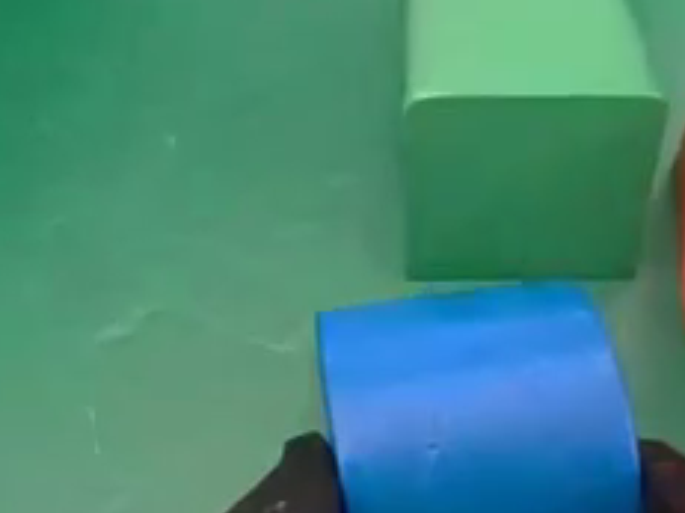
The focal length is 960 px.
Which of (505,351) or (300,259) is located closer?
(505,351)

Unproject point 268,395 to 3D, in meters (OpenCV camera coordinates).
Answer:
(-0.009, 0.018, 0.125)

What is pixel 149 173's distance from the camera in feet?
0.469

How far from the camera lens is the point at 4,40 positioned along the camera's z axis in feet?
0.514

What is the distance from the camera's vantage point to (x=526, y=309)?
103 millimetres

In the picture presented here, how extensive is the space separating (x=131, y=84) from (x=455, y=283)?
60mm

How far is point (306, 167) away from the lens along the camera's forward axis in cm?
14.2

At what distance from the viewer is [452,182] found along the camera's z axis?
0.381ft

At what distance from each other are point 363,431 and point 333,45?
3.05 inches

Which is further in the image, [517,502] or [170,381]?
[170,381]

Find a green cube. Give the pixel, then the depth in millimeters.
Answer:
[529,87], 109 millimeters

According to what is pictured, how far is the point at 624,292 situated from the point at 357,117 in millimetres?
47

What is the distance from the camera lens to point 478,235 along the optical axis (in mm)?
122

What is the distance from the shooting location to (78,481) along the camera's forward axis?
12.1cm

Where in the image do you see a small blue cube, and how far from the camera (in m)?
[475,449], 0.092 m

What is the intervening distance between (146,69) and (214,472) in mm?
66

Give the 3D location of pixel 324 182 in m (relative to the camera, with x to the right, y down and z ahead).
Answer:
(-0.002, -0.010, 0.140)

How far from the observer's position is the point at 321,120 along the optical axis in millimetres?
146
